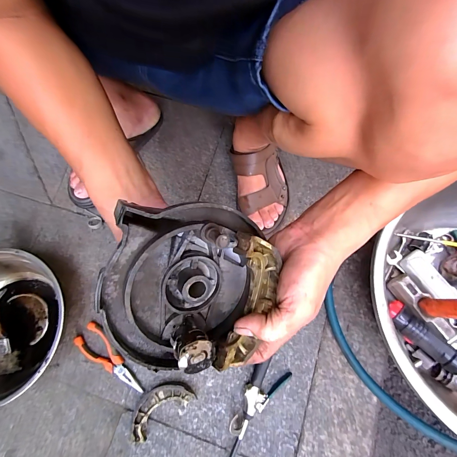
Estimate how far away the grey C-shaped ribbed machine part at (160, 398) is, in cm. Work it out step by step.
Edge pixels: (132, 436), (190, 387)
True size parallel to the image plane ≈ 12.9 cm
Apparent size = √((190 - 132)² + (436 - 387)²) = 76 px
Focal length ≈ 280 px
Depth = focal length × true size / apparent size = 280 × 12.9 / 76 = 47.5 cm
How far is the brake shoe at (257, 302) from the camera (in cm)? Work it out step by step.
Edge pixels: (259, 237), (235, 367)
True size parallel to the image plane ≈ 11.6 cm
Apparent size = √((259 - 235)² + (367 - 237)²) = 132 px
Depth = focal length × true size / apparent size = 280 × 11.6 / 132 = 24.6 cm
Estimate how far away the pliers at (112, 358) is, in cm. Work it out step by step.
Edge pixels: (86, 325), (142, 393)
True size parallel to the image plane ≈ 15.8 cm
Apparent size = √((142 - 86)² + (393 - 325)²) = 88 px
Depth = focal length × true size / apparent size = 280 × 15.8 / 88 = 50.3 cm
